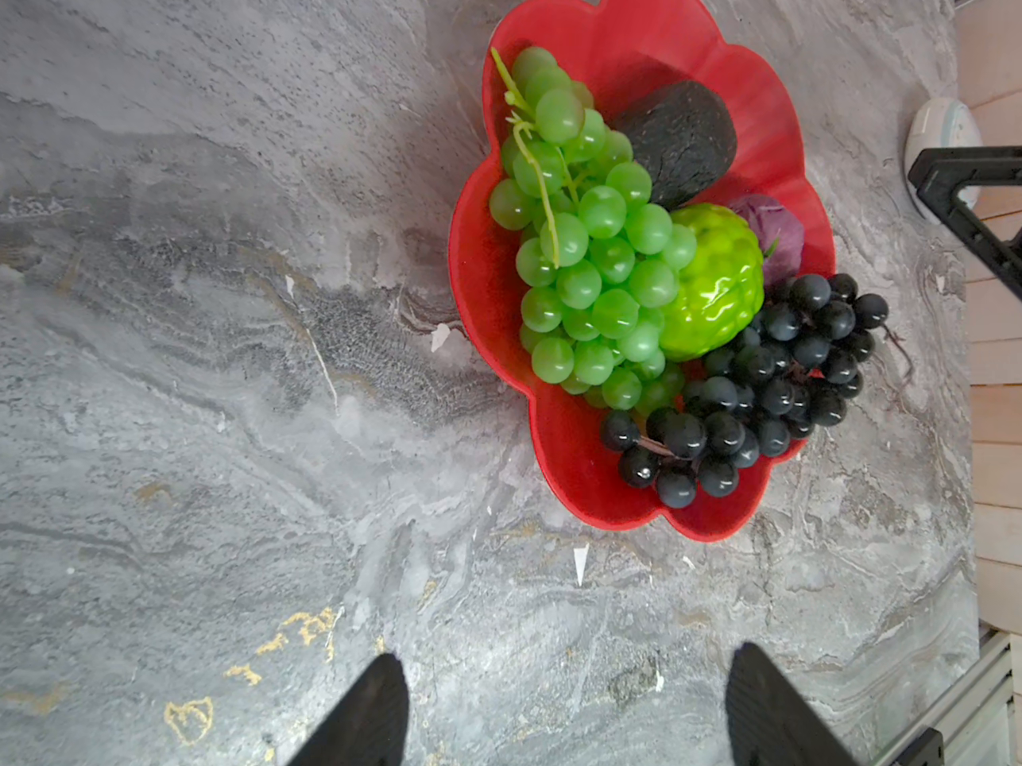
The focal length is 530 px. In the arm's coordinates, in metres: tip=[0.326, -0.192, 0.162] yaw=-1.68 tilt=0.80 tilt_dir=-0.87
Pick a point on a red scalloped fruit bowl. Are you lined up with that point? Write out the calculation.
Red scalloped fruit bowl: pixel (642, 41)
Spot straight below the gripper: (356, 529)
Error right in the image ≈ 0.114 m
Error up in the image ≈ 0.210 m
Image right, in the arm's axes = (cos(yaw), sin(yaw)) = (cos(-1.68), sin(-1.68)) = (-0.109, -0.994)
Image up, in the arm's axes = (-sin(yaw), cos(yaw)) = (0.994, -0.109)
Move = error right · image right + error up · image up = 0.114 · (-0.109, -0.994) + 0.210 · (0.994, -0.109) = (0.196, -0.136) m
Goal = tip + move = (0.326, -0.192) + (0.196, -0.136) = (0.522, -0.328) m
Length of the move = √(0.196² + (-0.136)²) = 0.239 m
Lined up (within 0.02 m)? 0.239 ≥ 0.02, so no
